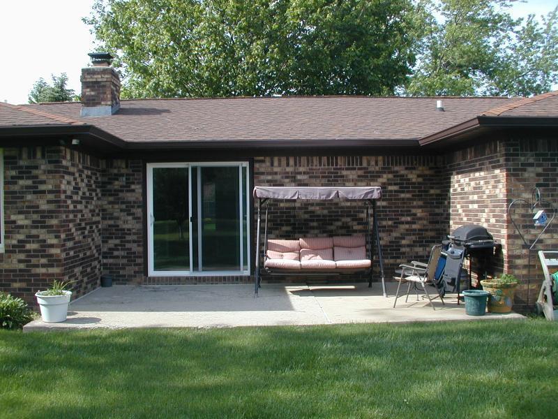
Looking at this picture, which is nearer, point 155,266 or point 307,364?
point 307,364

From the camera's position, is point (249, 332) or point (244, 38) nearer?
point (249, 332)

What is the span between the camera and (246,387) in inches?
181

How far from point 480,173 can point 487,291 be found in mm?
2160

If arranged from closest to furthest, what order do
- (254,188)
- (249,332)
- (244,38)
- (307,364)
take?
1. (307,364)
2. (249,332)
3. (254,188)
4. (244,38)

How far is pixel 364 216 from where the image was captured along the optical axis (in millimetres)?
10547

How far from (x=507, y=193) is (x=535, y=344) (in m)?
2.68

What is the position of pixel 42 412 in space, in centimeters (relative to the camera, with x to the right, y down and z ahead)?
(-182, 156, 409)

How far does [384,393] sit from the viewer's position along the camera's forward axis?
4.44 m

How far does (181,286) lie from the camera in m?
10.2

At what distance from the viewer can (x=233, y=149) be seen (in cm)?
1024

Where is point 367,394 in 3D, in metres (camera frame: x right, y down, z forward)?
(0.73, 1.53, 4.43)

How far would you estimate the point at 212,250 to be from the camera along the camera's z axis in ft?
34.4

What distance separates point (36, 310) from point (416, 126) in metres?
7.96

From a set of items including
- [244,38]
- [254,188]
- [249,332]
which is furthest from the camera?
[244,38]

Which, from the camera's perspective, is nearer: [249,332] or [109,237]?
[249,332]

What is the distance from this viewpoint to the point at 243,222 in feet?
34.5

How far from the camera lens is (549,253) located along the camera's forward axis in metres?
7.87

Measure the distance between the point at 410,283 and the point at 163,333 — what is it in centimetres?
399

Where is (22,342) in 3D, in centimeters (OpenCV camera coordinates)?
(-293, 152, 609)

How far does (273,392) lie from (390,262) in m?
6.45

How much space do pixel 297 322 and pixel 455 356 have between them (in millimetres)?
2373

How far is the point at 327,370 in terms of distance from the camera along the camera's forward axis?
5.03 m
